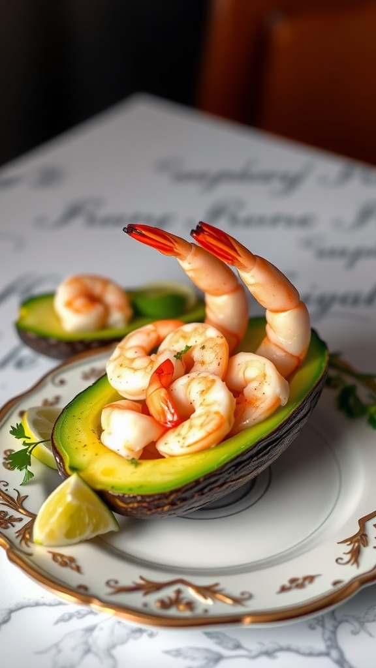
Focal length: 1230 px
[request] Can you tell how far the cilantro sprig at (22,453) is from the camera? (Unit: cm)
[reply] 49.4 centimetres
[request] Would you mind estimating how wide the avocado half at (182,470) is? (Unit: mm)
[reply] 61 millimetres
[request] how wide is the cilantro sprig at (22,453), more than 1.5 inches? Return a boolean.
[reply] False
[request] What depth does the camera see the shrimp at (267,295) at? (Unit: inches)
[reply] 19.2 inches
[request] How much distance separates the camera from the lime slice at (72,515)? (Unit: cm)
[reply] 45.7 centimetres
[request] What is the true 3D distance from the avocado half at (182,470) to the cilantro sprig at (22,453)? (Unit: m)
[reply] 0.075 metres
